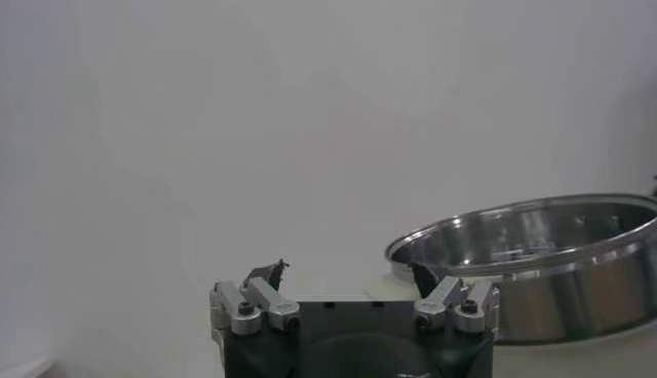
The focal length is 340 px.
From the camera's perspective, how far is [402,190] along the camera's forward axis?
0.715 meters

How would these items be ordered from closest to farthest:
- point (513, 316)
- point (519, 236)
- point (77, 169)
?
point (513, 316)
point (519, 236)
point (77, 169)

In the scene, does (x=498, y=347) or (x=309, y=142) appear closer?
(x=498, y=347)

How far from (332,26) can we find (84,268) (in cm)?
67.2

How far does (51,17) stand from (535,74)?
3.214 feet

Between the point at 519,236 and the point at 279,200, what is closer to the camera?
the point at 519,236

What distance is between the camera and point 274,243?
0.680m

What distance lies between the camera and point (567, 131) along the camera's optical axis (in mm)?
771

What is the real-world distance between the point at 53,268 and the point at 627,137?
126.6cm

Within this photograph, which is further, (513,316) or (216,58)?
(216,58)

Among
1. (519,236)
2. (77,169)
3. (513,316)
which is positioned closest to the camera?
(513,316)

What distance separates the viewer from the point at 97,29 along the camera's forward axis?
617 millimetres

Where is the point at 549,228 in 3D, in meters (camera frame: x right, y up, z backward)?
(0.311, -0.054, -0.475)

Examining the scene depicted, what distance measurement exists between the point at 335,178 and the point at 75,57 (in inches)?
20.94

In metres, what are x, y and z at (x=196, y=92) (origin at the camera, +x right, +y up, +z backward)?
(-0.257, 0.187, -0.648)

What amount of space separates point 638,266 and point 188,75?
2.298ft

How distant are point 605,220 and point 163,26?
2.544 feet

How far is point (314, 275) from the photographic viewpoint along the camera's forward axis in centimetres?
69.3

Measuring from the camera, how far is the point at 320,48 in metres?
0.683

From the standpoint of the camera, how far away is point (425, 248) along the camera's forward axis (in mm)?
505

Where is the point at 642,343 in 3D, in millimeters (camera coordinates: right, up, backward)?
(254, -125, -274)

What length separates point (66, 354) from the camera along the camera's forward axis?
630mm

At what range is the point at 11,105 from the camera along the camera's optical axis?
0.600 meters
